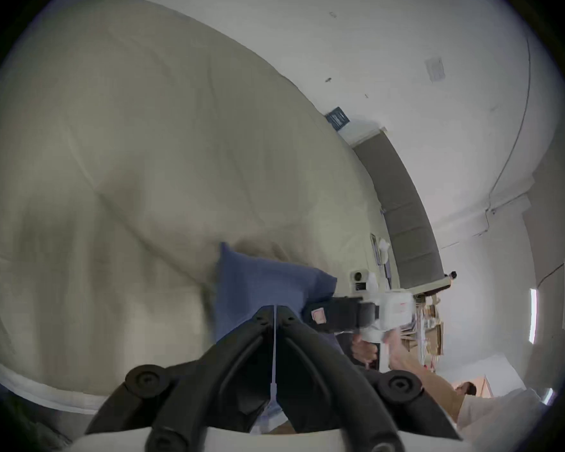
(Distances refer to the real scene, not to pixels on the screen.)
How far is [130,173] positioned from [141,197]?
0.029 meters

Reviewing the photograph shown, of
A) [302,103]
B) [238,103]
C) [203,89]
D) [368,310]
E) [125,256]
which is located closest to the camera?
[125,256]

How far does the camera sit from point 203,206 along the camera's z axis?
0.599 feet

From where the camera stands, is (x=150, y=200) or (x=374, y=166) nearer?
(x=150, y=200)

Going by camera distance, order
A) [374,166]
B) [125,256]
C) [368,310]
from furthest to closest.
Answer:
[374,166]
[368,310]
[125,256]

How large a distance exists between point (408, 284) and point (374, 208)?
0.487 metres

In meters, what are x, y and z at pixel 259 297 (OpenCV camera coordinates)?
(-0.024, 0.074, 0.178)

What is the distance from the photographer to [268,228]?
0.251 metres

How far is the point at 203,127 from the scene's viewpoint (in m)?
0.216

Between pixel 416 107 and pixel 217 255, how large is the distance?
5.630 feet

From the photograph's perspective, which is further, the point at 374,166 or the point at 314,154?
the point at 374,166

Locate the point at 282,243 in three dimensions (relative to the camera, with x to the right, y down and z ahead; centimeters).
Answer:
(0.0, 2.5, 26.3)

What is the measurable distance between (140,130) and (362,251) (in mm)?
640

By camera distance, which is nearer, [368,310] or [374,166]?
[368,310]

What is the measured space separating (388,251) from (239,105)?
0.964 meters

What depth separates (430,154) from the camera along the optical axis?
148.6 cm

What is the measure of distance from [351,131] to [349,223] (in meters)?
1.098

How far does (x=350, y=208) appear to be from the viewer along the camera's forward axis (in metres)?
0.612

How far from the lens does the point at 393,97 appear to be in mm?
944

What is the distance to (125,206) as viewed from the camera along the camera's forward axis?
0.117 m

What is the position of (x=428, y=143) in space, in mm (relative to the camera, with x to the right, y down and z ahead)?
(1485, -855, 1338)

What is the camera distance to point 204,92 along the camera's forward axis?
240mm

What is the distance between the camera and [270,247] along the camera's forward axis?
0.241m
